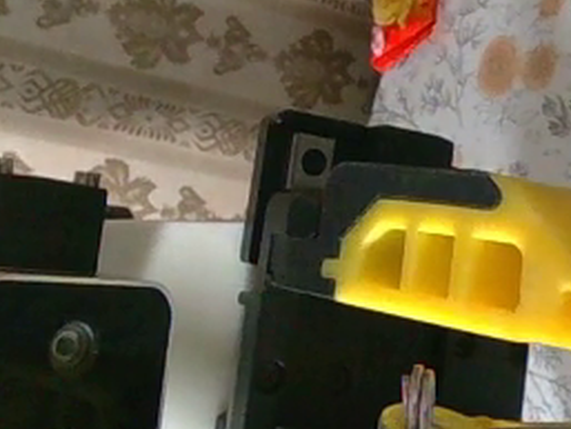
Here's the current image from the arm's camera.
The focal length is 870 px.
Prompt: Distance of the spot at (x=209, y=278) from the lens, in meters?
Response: 0.187 meters

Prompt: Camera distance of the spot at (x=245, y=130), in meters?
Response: 0.723 meters

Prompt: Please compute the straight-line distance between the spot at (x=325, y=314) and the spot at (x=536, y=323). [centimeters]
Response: 6.0 centimeters

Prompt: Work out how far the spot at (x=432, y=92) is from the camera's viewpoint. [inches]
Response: 23.4 inches

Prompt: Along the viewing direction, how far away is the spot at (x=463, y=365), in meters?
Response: 0.191 meters

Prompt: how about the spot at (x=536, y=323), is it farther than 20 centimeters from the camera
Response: no

